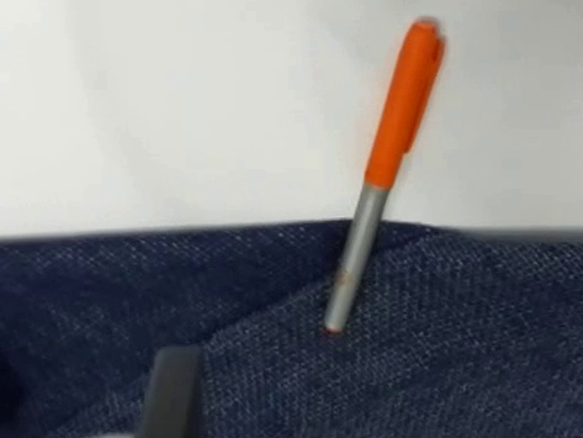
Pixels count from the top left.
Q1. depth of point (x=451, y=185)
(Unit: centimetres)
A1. 36.7 centimetres

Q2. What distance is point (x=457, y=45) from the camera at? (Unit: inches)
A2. 13.2 inches

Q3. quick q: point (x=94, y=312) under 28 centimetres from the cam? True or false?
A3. false

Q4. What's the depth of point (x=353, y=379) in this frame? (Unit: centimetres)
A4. 41.1 centimetres

